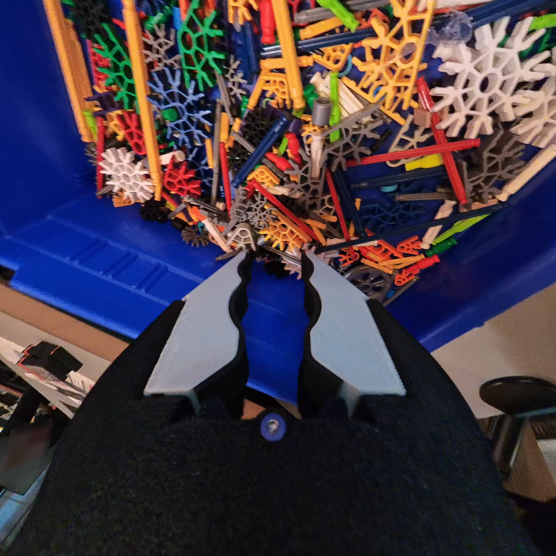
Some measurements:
1. ok so pixel (143, 357) and pixel (272, 80), which one is further away from the camera in this shot
Answer in a sentence.
Of pixel (143, 357) and pixel (272, 80), the one with the larger depth is pixel (272, 80).
2. Compute the depth of pixel (411, 316) in camera coordinates. Answer in a sentence.
Pixel (411, 316) appears at a camera distance of 165 mm.
3. What's the depth to pixel (501, 449)? Answer in a sentence.
The estimated depth of pixel (501, 449) from the camera is 280 mm.
4. Work out how far pixel (132, 58) is from the camera's viewpoint. Answer in a sentence.
The distance from the camera to pixel (132, 58) is 122 mm.
5. How much distance separates the camera from pixel (531, 128)? Answer in a sentence.
The depth of pixel (531, 128) is 100 mm.
6. Please report the distance between the lens and pixel (504, 266). Answer in a sentence.
From the viewpoint of this photo, pixel (504, 266) is 115 mm away.
